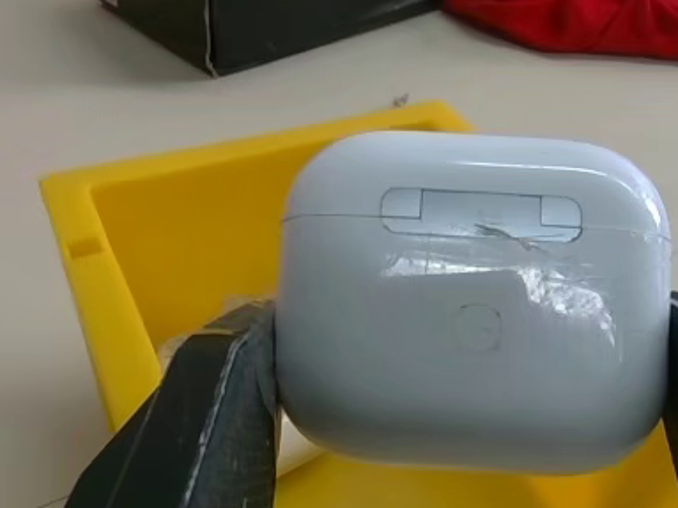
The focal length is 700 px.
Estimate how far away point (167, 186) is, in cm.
19.8
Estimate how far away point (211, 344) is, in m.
0.081
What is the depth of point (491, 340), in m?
0.087
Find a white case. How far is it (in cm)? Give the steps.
Pixel: (473, 300)
Opposite edges: (281, 290), (668, 313)
Size in the image = sqrt((668 - 281)^2 + (313 - 290)^2) = 388 px
Actual size ≈ 5.0 cm
Distance from the camera = focal length * actual size / size in the image = 700 * 5.0 / 388 = 9.0 cm
